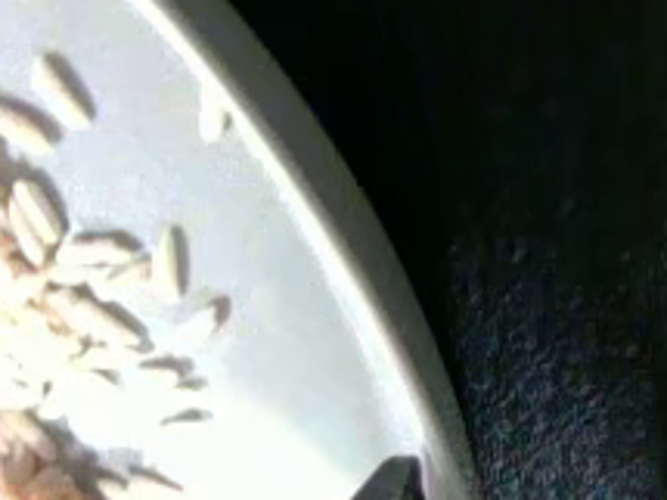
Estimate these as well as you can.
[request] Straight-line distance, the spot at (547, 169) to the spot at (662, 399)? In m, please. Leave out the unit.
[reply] 0.024
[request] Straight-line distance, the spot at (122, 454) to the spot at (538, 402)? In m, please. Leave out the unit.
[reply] 0.040
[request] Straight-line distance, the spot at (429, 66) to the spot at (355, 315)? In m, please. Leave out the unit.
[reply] 0.022
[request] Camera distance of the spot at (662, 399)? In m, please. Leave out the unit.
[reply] 0.090
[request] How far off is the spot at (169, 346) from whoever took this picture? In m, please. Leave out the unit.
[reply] 0.098
